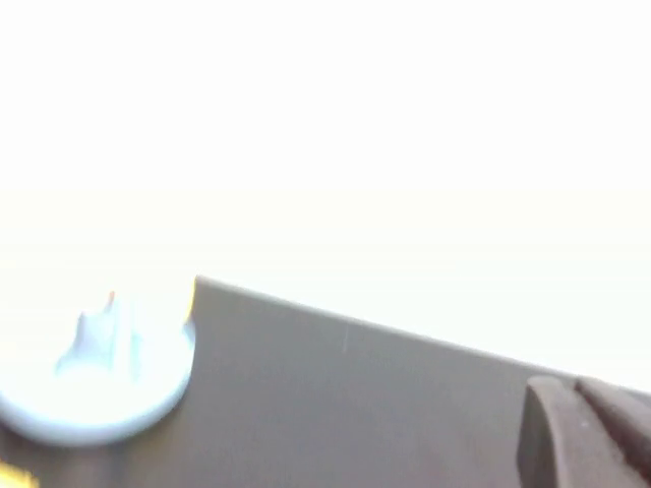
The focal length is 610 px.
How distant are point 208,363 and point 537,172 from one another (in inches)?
14.91

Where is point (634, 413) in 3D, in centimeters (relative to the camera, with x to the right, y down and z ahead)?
(5.0, 2.6, 9.7)

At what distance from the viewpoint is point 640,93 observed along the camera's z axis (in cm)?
52.1

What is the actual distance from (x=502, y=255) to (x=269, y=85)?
0.287 meters

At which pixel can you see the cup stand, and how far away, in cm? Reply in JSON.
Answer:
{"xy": [153, 402], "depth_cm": 58.7}

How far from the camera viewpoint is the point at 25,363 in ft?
1.945

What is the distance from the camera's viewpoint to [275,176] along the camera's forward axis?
0.630 m

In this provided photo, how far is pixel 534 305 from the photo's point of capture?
0.649 metres

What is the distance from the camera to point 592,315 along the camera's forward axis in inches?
25.29

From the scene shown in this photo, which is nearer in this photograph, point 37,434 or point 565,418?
point 565,418

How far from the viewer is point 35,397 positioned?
1.850ft

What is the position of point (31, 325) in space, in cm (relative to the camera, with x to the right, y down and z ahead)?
(-28.0, 7.4, 60.6)

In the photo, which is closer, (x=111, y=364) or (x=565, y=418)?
(x=565, y=418)

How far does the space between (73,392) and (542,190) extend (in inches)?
18.85

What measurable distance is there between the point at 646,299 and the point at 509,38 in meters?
0.300

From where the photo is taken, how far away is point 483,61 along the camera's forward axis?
0.534m

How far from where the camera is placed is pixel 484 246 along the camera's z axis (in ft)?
2.049
